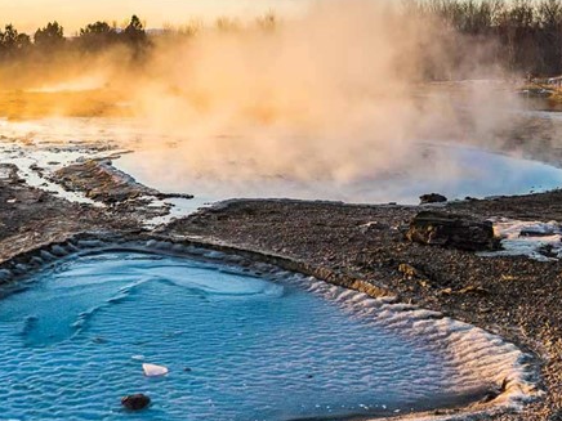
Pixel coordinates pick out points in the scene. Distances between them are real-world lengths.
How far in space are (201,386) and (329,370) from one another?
848 mm

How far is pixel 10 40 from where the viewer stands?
208 feet

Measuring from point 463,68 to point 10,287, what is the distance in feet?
184

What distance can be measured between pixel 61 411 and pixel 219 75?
28310mm

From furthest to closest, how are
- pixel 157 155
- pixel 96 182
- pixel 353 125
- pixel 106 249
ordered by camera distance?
1. pixel 353 125
2. pixel 157 155
3. pixel 96 182
4. pixel 106 249

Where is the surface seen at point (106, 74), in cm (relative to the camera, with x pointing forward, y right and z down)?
(5005, -1087, -858)

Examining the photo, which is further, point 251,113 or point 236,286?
point 251,113

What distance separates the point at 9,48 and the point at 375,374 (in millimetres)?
62744

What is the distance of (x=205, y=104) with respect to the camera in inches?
1119

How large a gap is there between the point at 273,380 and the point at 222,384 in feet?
1.07

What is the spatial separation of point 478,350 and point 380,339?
744 millimetres

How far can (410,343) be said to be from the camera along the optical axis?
565 centimetres

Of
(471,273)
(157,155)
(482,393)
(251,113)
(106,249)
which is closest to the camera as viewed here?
(482,393)

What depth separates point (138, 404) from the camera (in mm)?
4606

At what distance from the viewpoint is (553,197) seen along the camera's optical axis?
10.8 m

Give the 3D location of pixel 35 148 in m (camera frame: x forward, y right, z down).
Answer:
(18.48, -5.59, -1.43)

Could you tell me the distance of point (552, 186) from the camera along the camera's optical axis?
12.3m

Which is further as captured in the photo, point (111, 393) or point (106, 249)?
point (106, 249)

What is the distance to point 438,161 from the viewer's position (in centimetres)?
1498

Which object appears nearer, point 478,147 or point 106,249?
point 106,249

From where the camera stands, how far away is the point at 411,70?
125ft

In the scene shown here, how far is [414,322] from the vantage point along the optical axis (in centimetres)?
599

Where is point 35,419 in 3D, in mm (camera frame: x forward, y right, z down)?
(4527, -1353, 1154)
